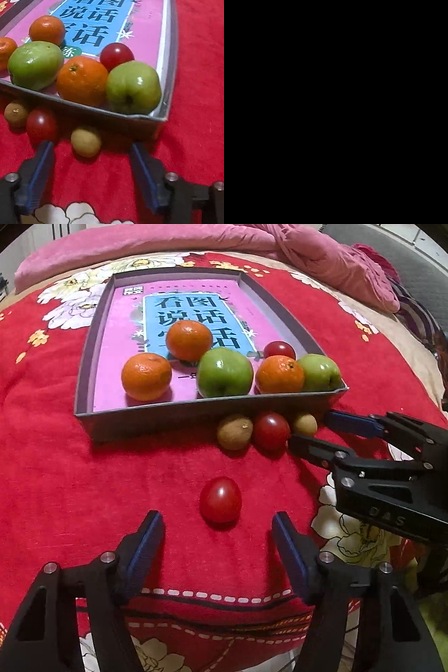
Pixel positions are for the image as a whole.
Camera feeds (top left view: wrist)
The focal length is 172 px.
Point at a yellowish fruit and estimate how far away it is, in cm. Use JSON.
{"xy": [86, 141], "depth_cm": 11.9}
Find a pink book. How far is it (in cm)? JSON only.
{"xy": [148, 21], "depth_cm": 20.7}
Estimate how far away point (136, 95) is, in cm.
10.0
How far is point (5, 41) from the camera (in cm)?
16.5
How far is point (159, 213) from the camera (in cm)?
6.1
